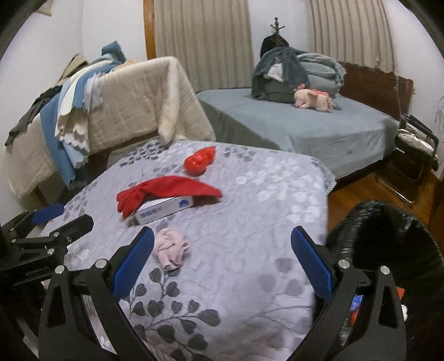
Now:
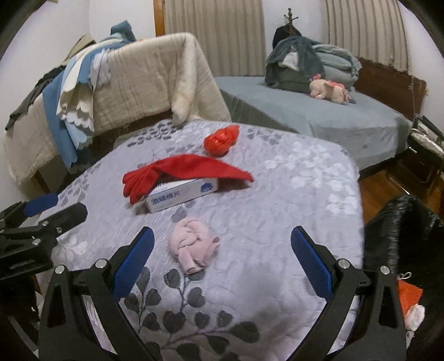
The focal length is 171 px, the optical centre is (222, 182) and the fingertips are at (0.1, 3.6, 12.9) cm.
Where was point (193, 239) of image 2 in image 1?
[169, 244]
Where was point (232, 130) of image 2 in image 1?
[209, 151]
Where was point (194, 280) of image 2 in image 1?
[171, 276]
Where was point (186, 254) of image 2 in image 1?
[164, 256]
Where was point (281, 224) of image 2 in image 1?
[243, 233]
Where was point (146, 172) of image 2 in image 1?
[135, 191]
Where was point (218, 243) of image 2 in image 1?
[186, 247]
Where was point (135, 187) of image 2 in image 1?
[126, 204]
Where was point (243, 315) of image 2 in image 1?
[208, 304]
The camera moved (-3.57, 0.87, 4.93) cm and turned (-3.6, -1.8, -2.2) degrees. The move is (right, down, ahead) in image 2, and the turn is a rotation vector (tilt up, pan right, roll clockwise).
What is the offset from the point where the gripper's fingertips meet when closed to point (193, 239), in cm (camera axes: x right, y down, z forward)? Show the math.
In image 1: (169, 244)
Lens distortion: too large to triangulate
Depth ~ 16.1 cm
Right of the camera ~ -2.9 cm
Down from the camera ~ 5.7 cm
From the fingertips = (right, down, depth) - fingertips = (-2.9, 5.7, 16.1) - (0.1, 3.6, 12.9) = (-3.0, 2.1, 3.2) cm
Between the fingers? no
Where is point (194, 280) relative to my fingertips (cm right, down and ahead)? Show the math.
In image 1: (171, 276)
Lens distortion: too large to triangulate
Depth ~ 15.2 cm
Right of the camera ~ -2.9 cm
Down from the camera ~ 10.0 cm
From the fingertips = (right, down, depth) - fingertips = (-2.9, 10.0, 15.2) - (0.1, 3.6, 12.9) = (-3.0, 6.4, 2.3) cm
Between the fingers? no
